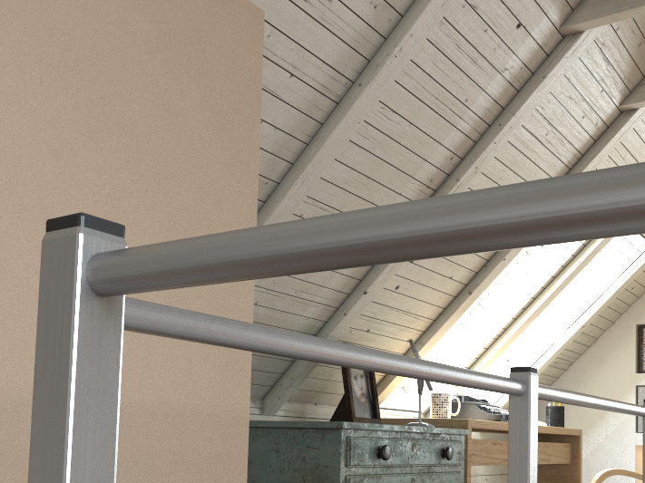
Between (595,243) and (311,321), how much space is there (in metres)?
1.47

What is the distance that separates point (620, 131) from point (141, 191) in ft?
6.72

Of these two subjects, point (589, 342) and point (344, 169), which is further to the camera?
point (589, 342)

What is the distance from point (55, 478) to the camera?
1.28 feet

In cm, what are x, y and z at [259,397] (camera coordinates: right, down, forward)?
(-22, 54, 272)

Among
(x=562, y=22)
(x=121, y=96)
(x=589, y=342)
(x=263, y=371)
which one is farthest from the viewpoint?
(x=589, y=342)

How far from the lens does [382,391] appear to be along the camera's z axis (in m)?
3.16

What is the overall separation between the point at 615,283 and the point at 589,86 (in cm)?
157

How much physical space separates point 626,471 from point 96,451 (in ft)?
10.6

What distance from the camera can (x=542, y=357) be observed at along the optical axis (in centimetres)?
403

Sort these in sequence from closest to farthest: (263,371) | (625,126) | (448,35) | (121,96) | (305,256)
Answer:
(305,256), (121,96), (448,35), (263,371), (625,126)

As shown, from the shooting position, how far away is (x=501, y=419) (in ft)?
10.2

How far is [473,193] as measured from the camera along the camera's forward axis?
0.30 meters

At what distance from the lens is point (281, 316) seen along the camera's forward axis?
248 cm

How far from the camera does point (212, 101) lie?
4.92ft

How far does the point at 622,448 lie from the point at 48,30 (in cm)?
381

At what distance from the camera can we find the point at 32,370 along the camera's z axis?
1111mm

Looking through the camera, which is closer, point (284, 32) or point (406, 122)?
point (284, 32)

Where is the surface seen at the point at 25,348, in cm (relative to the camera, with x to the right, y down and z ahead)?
(-41, 15, 111)

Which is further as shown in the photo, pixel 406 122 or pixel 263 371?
pixel 263 371

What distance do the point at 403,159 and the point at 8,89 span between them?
1342 millimetres

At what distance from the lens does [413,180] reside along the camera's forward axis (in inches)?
95.2

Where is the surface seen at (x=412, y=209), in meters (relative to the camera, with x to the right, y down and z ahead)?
(0.03, -0.01, 0.31)
